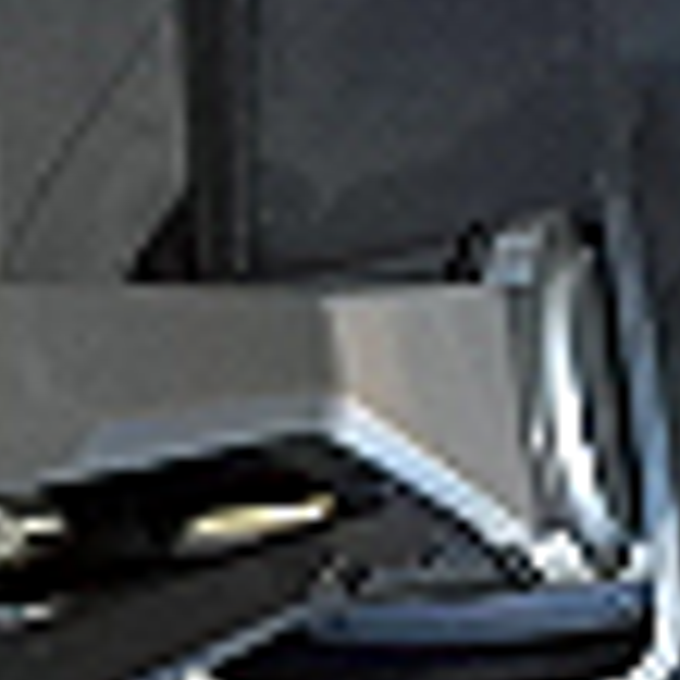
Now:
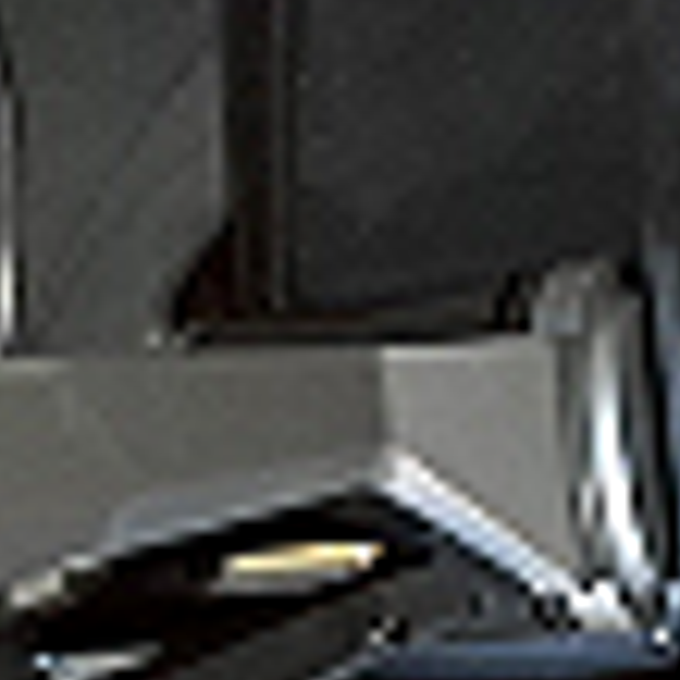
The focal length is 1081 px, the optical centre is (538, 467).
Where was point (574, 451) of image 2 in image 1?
[530, 403]
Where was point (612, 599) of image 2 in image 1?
[573, 553]
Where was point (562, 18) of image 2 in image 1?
out of view
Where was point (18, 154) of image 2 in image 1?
out of view
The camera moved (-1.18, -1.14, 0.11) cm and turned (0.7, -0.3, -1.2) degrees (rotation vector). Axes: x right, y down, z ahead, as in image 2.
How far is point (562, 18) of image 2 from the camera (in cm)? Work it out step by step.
In image 1: out of view, so can't triangulate
Depth by eye ≈ 45.2 cm
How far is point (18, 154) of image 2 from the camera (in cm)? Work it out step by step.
In image 1: out of view, so can't triangulate
Depth by eye ≈ 51.1 cm
